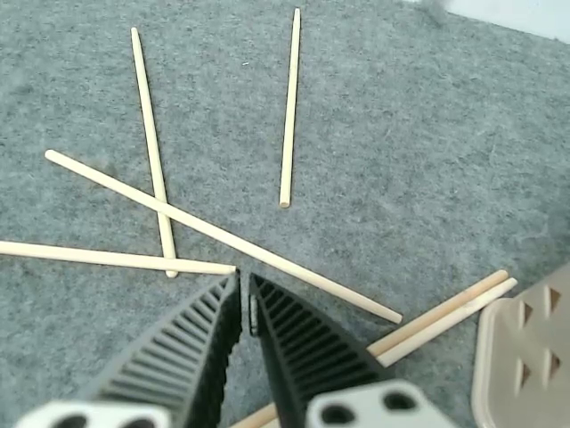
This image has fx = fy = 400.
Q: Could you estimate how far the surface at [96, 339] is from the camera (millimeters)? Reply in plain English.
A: The distance from the camera to the surface at [96, 339] is 169 millimeters.
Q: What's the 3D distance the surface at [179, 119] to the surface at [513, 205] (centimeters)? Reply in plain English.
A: Measured point to point, the surface at [179, 119] and the surface at [513, 205] are 20.6 centimeters apart.
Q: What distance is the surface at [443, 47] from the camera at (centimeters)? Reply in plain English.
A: The camera is separated from the surface at [443, 47] by 32.0 centimeters.
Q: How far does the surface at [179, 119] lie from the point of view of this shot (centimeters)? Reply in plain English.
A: Seen from the camera, the surface at [179, 119] lies at a depth of 24.2 centimeters.
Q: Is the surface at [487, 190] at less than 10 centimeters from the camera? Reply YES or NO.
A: NO
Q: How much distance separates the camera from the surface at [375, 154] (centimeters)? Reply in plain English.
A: The depth of the surface at [375, 154] is 24.8 centimeters.
